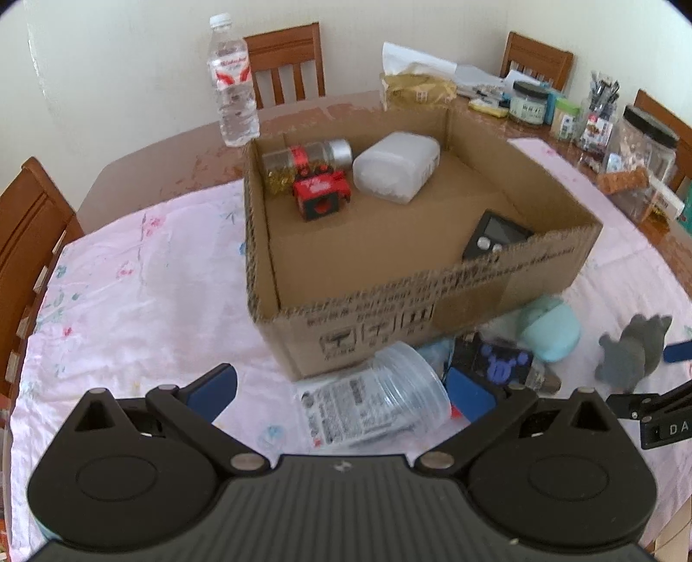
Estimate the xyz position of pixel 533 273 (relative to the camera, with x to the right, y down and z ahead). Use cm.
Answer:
(12.8, -1.2, 19.0)

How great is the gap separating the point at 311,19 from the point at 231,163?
95.6cm

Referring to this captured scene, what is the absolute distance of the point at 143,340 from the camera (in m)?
0.23

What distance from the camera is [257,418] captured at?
7.68 inches

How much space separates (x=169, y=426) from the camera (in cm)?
7.2

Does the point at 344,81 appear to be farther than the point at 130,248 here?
Yes

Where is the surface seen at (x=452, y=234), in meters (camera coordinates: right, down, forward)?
(0.097, -0.050, 0.270)

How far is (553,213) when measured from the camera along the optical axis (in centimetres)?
23.2

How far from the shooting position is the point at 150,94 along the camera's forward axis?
0.90m

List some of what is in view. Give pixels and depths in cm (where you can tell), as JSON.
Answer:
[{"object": "red toy block", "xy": [320, 194], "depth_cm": 27.7}, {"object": "red band", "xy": [302, 159]}, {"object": "clear plastic cup", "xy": [389, 389]}, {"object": "water bottle", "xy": [233, 82]}, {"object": "open cardboard box", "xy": [432, 298], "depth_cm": 17.5}, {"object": "white plastic container", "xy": [396, 166], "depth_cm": 28.0}]

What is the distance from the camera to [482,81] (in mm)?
973

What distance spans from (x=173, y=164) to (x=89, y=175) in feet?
3.40

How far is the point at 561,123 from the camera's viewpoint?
1.382 ft

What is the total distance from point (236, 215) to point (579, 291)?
1.165ft

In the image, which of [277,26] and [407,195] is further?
[277,26]

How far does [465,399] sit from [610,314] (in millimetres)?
223

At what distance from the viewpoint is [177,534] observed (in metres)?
0.04

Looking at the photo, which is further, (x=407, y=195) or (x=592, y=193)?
(x=592, y=193)
